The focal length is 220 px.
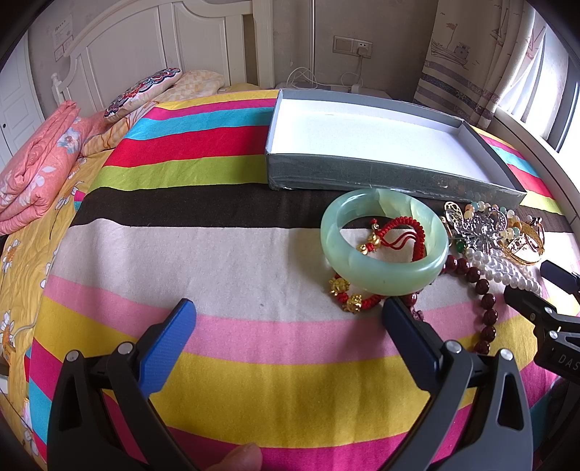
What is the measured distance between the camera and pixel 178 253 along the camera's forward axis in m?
0.134

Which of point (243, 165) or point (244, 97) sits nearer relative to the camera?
point (243, 165)

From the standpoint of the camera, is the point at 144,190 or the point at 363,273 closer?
the point at 363,273

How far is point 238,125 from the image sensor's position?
0.239 metres

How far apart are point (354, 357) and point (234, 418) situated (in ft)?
0.219

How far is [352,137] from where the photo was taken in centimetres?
21.4

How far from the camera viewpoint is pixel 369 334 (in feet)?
0.339

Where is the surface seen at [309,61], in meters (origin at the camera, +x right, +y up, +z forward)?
(0.084, 0.736, 0.707)

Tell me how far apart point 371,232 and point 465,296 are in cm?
8.2

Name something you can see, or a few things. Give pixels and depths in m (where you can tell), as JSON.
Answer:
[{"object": "pale green jade bangle", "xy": [384, 275]}, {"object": "red cord bracelet", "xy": [399, 228]}, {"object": "empty grey box", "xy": [381, 174], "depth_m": 0.146}]

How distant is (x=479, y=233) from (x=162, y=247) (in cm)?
23.3

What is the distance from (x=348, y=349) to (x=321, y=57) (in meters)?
1.059

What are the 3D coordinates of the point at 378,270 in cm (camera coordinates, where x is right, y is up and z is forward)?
(4.1, -1.5, 9.6)

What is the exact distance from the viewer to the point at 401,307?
91 millimetres

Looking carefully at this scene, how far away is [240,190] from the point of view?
16.8cm

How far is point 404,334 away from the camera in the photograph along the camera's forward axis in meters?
0.082

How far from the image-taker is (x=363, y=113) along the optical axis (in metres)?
0.252

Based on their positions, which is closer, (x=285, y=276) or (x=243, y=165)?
(x=285, y=276)
